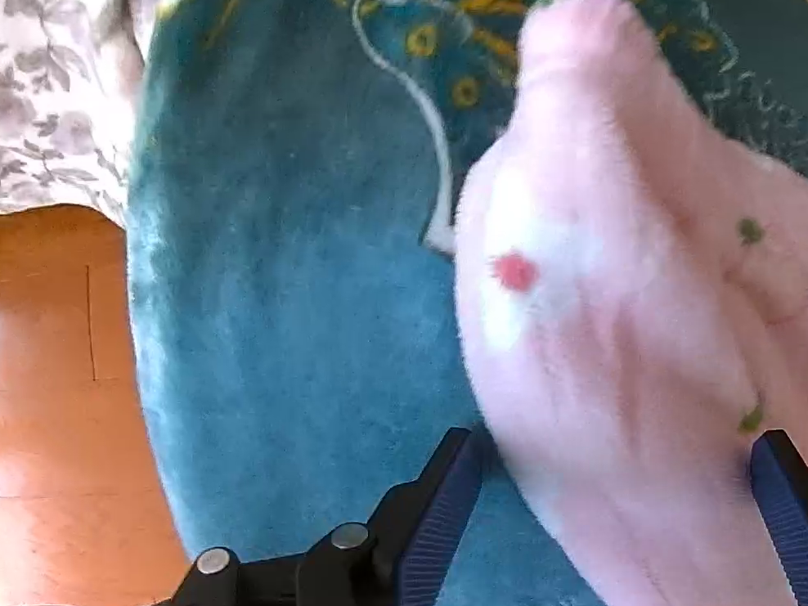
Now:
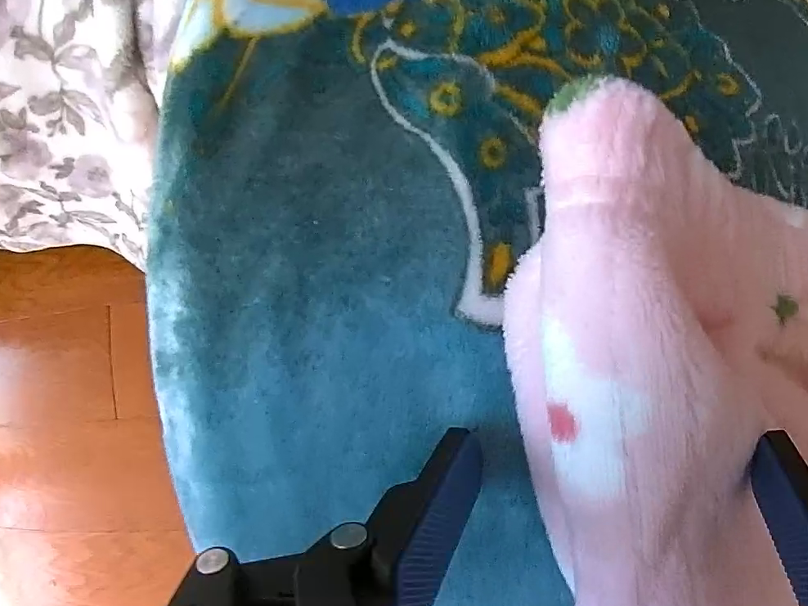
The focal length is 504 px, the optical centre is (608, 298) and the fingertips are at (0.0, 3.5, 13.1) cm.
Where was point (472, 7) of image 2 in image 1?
out of view
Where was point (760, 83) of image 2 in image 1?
[737, 42]
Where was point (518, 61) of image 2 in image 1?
[495, 7]
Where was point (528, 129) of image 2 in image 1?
[502, 70]
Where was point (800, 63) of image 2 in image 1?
[779, 27]
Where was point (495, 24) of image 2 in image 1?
out of view
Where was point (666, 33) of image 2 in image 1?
out of view
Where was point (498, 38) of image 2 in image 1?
out of view
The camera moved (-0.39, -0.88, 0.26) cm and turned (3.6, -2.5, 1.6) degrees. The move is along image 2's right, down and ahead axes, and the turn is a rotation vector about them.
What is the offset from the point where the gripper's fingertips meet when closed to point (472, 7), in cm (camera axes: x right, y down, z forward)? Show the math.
Same point in image 1: out of view, so can't triangulate
Estimated depth ≈ 13.9 cm
Right of the camera ≈ -4.4 cm
Down from the camera ≈ -9.4 cm
From the fingertips = (right, down, depth) - fingertips = (-4.4, -9.4, 13.9) - (0.0, 3.5, 13.1) = (-4.4, -12.9, 0.8) cm
Between the fingers? no
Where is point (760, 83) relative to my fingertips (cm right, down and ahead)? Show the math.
Same point in image 1: (737, 42)
Lens distortion: too large to triangulate
Estimated depth ≈ 21.2 cm
Right of the camera ≈ 7.1 cm
Down from the camera ≈ -10.0 cm
From the fingertips = (right, down, depth) - fingertips = (7.1, -10.0, 21.2) - (0.0, 3.5, 13.1) = (7.1, -13.5, 8.1) cm
Between the fingers? no
